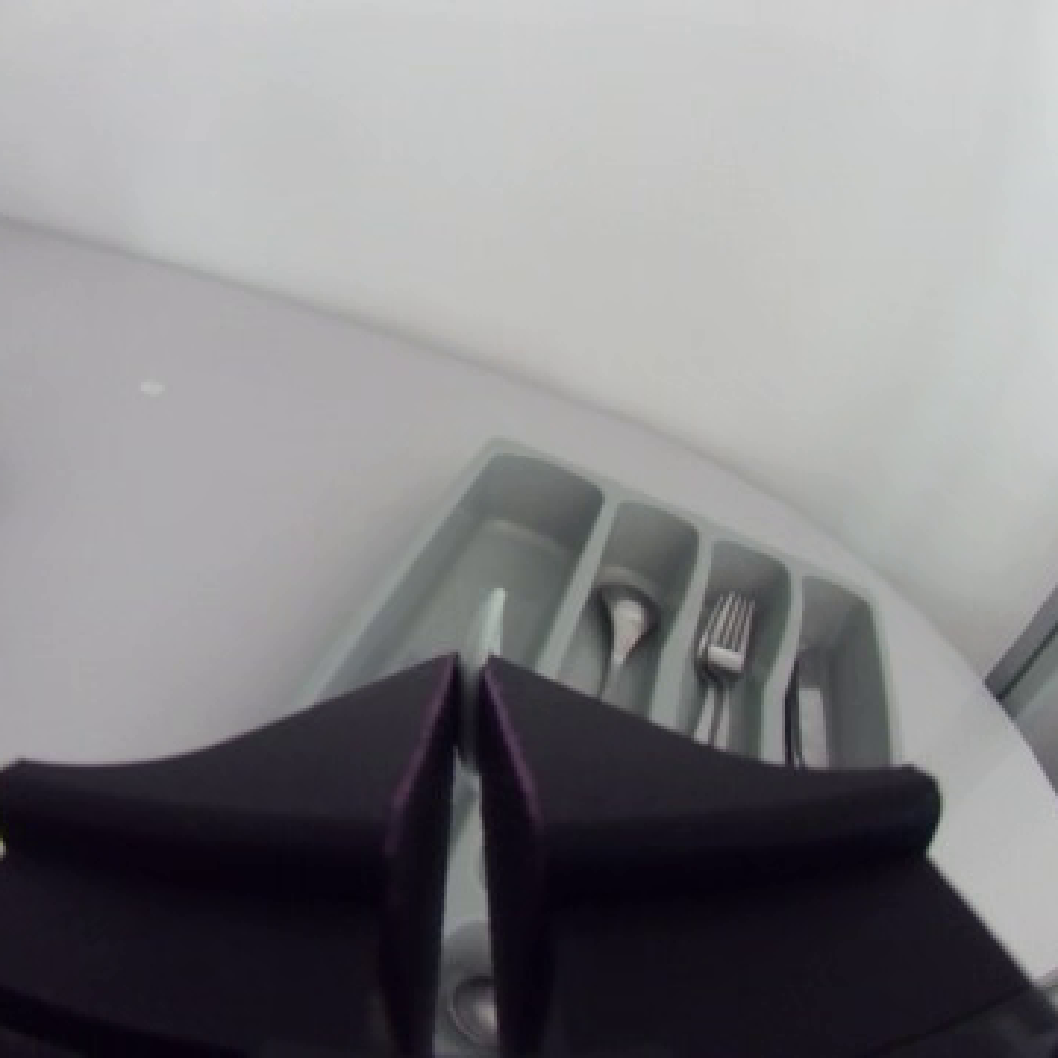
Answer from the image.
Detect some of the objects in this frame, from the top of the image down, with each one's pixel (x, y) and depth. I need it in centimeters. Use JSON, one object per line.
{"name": "gray cutlery tray", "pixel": [527, 524], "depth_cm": 44.8}
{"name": "metal fork", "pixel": [724, 645], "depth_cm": 38.3}

